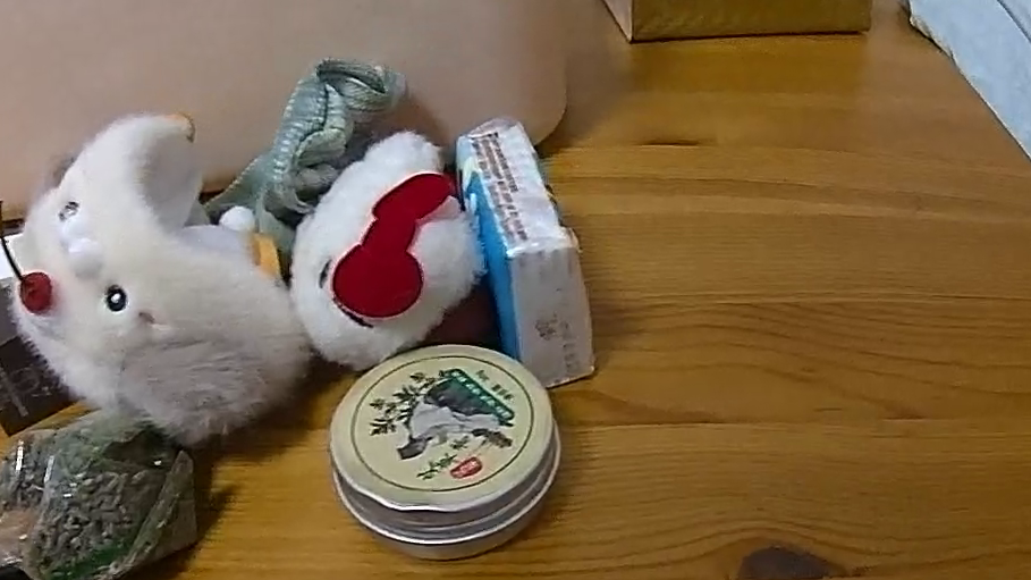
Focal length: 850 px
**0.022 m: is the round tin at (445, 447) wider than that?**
Yes.

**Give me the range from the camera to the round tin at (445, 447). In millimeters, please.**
188

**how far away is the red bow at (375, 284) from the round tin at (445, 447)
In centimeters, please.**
4.1

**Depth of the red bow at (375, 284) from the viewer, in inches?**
7.5

